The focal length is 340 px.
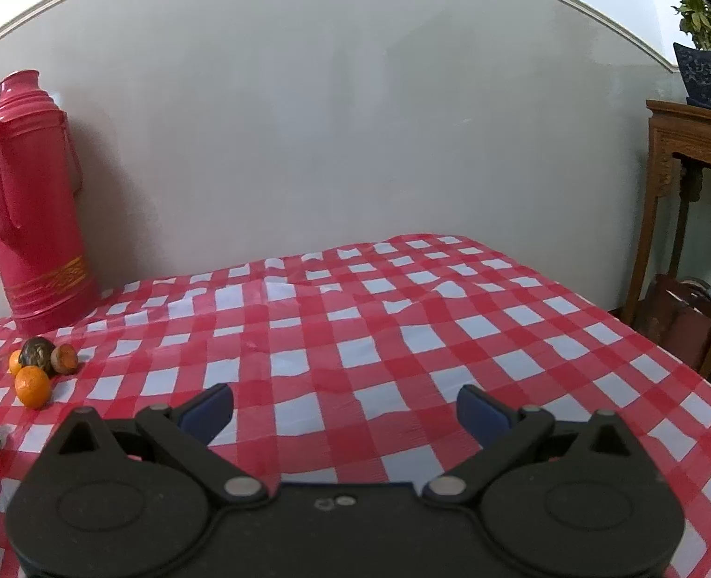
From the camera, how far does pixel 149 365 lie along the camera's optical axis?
266 millimetres

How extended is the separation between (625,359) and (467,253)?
284 mm

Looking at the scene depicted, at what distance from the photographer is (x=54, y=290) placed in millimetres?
316

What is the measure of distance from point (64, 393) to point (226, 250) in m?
0.32

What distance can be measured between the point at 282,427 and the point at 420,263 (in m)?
0.30

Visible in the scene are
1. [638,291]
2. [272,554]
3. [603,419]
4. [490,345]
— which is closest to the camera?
[272,554]

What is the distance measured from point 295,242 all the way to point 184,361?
11.51 inches

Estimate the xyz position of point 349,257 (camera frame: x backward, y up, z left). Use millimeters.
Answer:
(-486, 45, 8)

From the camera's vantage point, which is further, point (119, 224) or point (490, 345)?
point (119, 224)

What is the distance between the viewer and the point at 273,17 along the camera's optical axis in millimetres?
387

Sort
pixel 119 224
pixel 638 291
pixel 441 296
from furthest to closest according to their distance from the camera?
pixel 638 291 → pixel 119 224 → pixel 441 296

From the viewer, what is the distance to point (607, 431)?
0.224 ft

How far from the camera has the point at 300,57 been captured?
0.42 m

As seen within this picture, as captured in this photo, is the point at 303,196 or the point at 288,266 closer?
the point at 288,266

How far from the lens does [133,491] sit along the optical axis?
45 millimetres

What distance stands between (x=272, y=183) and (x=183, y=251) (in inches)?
6.69

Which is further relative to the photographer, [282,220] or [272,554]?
[282,220]

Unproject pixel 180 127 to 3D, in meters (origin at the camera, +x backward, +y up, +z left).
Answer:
(-0.416, 0.237, 0.250)

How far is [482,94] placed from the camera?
51.0cm

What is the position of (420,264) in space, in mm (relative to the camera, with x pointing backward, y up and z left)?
(-449, 33, -84)

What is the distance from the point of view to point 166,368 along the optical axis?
0.26m

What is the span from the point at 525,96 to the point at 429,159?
256mm

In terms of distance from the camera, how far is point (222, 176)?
460mm
